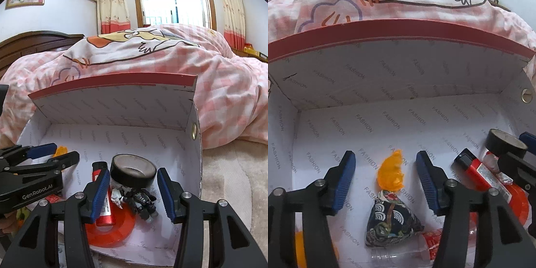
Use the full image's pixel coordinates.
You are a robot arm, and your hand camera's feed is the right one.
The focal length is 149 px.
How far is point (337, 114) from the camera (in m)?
0.145
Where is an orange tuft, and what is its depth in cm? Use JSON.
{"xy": [390, 173], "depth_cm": 10.7}
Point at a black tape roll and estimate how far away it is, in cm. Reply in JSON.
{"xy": [505, 143], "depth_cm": 9.5}
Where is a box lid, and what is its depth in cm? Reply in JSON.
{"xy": [391, 33], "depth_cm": 8.5}
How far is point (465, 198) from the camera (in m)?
0.060
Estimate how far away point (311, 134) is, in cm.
13.4
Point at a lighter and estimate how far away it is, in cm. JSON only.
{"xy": [479, 171], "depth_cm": 10.4}
